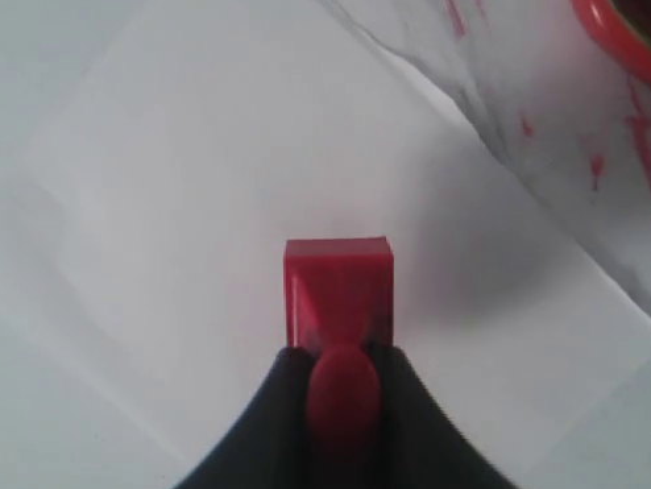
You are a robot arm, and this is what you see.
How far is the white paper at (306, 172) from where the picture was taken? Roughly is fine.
~6 inches
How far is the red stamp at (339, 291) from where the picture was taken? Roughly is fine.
~4 inches
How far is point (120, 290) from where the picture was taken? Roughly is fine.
~6 inches
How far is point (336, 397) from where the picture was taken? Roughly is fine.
~4 inches
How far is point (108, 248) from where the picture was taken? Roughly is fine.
~6 inches
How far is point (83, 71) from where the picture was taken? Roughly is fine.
~6 inches
